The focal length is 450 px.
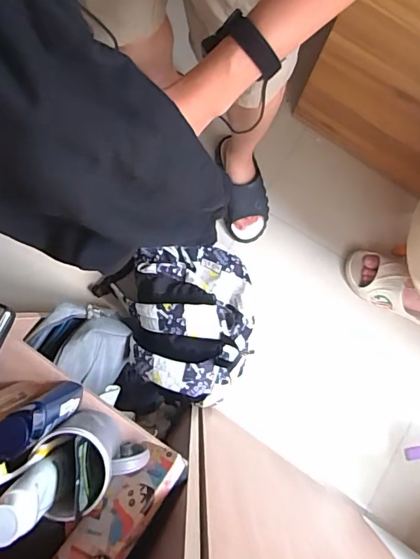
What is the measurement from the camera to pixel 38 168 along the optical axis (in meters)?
0.216

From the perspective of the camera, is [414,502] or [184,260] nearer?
[184,260]

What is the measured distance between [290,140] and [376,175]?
25.2cm

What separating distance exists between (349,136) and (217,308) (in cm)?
57.5

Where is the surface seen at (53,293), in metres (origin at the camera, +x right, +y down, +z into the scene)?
(-0.385, 0.030, 1.112)

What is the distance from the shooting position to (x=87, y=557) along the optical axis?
482 mm

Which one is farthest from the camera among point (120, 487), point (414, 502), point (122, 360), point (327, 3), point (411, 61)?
point (414, 502)

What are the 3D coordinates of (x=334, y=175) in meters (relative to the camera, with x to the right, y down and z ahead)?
(0.341, -0.287, 1.201)

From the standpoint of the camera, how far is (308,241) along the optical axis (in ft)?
4.053

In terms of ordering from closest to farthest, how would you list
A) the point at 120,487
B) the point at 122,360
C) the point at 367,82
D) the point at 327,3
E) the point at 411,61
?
the point at 327,3 → the point at 120,487 → the point at 411,61 → the point at 367,82 → the point at 122,360

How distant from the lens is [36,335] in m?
0.802

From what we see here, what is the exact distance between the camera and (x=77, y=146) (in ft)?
0.696

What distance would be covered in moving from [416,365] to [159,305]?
737mm

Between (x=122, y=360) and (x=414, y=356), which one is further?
(x=414, y=356)

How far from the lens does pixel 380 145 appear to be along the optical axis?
106.2 cm

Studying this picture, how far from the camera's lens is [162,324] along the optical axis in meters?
0.969

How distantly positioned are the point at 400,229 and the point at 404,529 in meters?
0.746

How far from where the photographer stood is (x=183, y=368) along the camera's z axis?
3.027 ft

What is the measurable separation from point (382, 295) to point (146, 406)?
62.7 cm

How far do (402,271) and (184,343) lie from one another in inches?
21.82

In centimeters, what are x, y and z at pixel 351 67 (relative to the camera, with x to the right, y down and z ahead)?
(29.8, -44.6, 89.3)

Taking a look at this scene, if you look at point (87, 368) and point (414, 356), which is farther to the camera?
point (414, 356)

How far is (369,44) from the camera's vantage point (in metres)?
0.808
